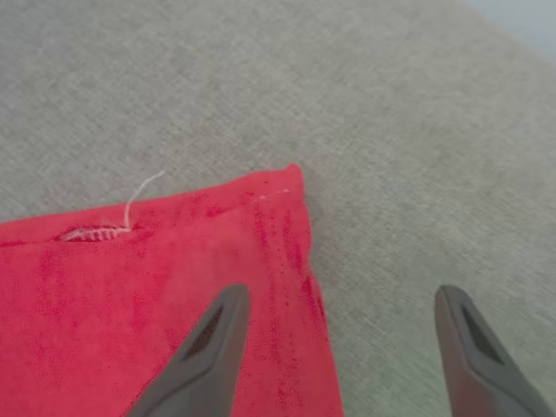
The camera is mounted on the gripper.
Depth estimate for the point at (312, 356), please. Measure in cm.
Somewhere near 14.9 centimetres.
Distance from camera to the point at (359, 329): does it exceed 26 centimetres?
No.
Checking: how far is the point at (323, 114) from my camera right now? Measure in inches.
Approximately 7.2 inches.
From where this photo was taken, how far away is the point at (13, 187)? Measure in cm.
The point at (13, 187) sits about 17.1 centimetres away.
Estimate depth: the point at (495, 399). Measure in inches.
Its depth is about 2.9 inches.
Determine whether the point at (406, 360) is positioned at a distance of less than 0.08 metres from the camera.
No.
